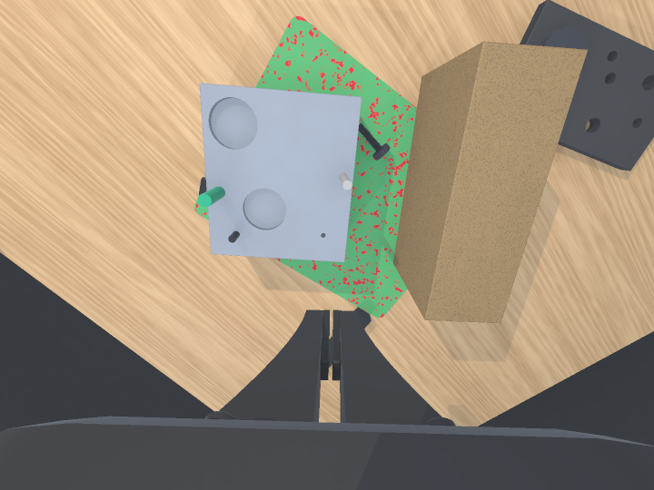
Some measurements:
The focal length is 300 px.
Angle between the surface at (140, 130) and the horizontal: 0 degrees
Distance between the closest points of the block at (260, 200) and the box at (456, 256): 0.07 metres
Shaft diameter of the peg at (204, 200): 0.01 metres
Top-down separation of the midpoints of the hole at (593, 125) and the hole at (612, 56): 0.06 metres
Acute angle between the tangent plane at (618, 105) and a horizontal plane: 0 degrees
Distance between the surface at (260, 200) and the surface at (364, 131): 0.13 metres
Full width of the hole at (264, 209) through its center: 0.04 metres
